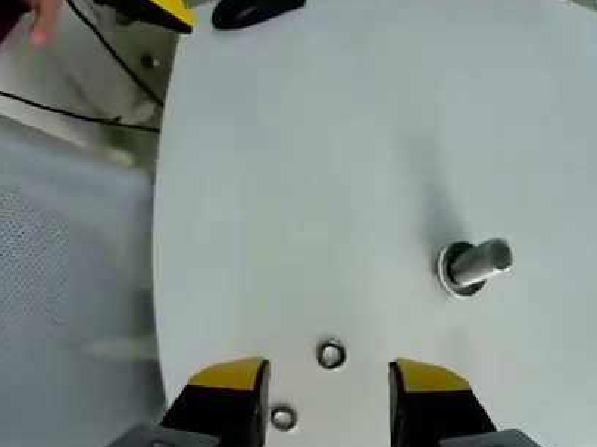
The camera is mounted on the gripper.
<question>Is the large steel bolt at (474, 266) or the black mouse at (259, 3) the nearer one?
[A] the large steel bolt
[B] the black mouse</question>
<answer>A</answer>
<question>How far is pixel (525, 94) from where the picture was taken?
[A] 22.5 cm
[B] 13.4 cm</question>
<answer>A</answer>
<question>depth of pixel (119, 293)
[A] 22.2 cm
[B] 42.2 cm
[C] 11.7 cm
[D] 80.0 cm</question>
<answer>A</answer>
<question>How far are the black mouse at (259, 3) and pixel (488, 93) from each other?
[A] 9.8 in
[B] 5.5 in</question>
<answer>A</answer>
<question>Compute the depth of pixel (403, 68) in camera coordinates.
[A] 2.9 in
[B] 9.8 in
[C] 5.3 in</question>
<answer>B</answer>
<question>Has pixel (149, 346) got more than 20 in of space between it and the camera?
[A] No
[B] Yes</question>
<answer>A</answer>
